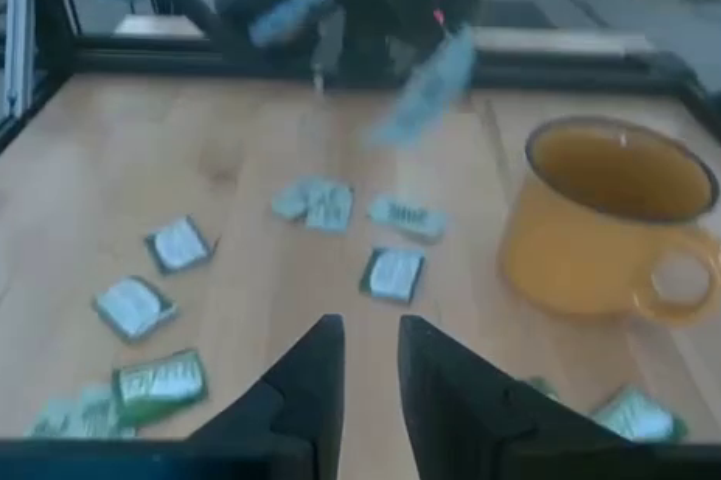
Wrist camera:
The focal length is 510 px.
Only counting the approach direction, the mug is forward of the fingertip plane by 25.0 cm.
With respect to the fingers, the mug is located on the right.
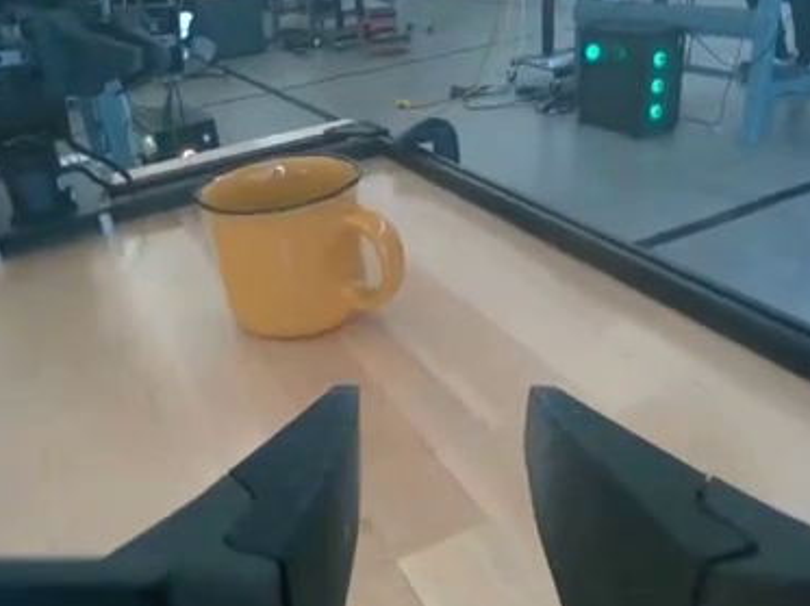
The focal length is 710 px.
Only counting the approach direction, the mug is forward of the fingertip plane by 32.1 cm.
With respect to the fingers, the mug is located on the left.
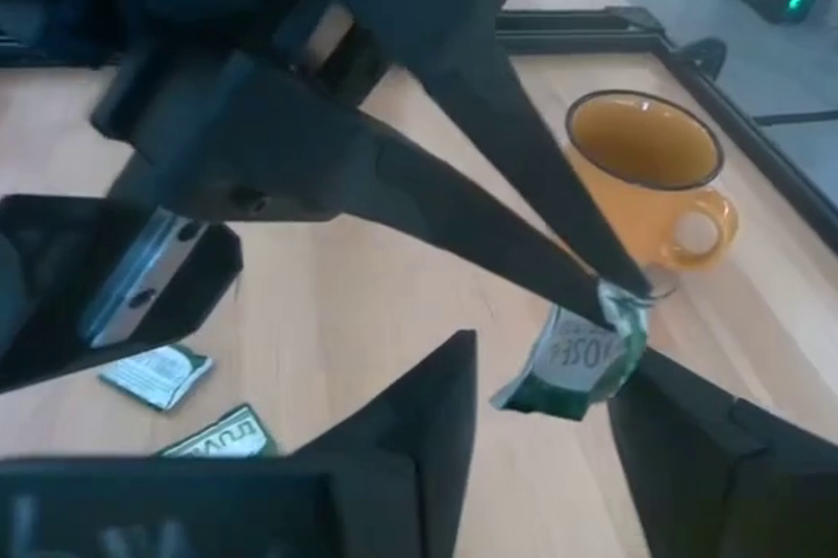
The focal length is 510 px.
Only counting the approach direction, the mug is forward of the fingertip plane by 29.4 cm.
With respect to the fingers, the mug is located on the right.
